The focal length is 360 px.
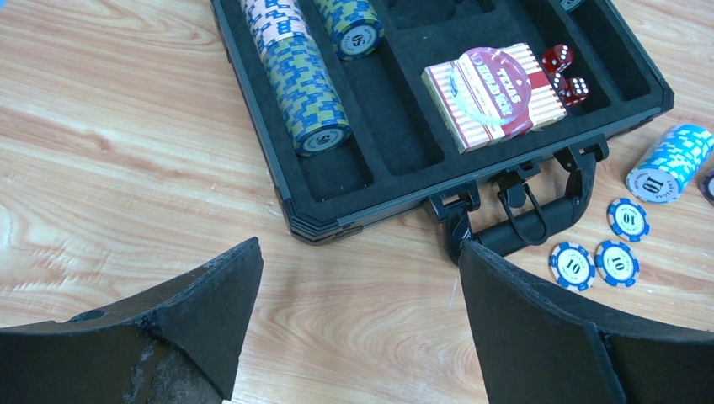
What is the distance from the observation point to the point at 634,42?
0.314 metres

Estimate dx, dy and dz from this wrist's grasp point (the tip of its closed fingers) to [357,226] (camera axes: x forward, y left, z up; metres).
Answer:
(0.106, 0.003, 0.002)

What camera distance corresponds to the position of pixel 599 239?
0.306 meters

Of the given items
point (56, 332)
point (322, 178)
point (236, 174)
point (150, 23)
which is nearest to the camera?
point (56, 332)

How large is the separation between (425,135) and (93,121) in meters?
0.242

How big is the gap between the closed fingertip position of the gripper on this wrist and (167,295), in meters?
0.077

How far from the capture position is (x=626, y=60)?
31.3 centimetres

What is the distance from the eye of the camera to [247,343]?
23.6 centimetres

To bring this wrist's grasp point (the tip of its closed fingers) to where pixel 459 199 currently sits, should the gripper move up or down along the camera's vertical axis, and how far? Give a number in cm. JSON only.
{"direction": "up", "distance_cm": 2.1}

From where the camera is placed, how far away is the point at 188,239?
0.818 feet

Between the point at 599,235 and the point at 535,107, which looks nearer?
the point at 535,107

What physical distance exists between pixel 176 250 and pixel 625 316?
249 mm

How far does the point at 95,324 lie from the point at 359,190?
0.560 ft

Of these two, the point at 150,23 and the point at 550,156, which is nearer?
the point at 550,156

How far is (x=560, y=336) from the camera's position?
0.075 m

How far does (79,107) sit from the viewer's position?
0.867ft

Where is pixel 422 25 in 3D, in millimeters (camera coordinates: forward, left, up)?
(296, -48, 147)

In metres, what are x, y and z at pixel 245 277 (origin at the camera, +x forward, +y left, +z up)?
(0.127, 0.041, -0.025)

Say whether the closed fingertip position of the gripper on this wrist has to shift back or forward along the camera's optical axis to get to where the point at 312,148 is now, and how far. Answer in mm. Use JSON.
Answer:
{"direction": "forward", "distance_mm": 88}

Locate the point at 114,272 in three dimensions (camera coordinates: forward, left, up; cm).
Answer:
(23.5, 16.2, -4.4)

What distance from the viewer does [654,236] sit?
31.7 centimetres

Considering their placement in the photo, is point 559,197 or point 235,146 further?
point 559,197

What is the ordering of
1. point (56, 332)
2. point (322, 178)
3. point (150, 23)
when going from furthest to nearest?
point (150, 23) → point (322, 178) → point (56, 332)

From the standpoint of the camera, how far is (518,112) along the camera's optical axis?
25.2cm

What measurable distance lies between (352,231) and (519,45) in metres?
0.188

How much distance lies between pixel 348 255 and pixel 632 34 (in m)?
0.313

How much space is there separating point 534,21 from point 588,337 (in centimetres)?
33.9
